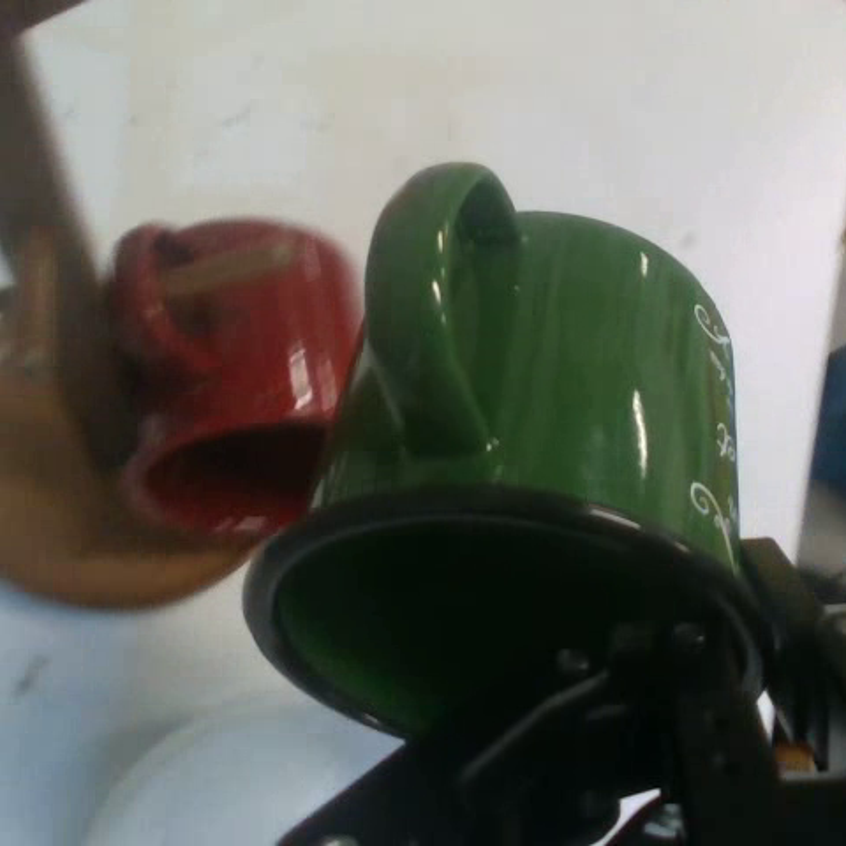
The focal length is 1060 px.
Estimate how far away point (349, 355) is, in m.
0.37
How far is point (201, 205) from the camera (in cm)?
51.9
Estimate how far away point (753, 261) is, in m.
0.58
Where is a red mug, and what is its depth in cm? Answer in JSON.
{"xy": [237, 312], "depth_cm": 35.3}
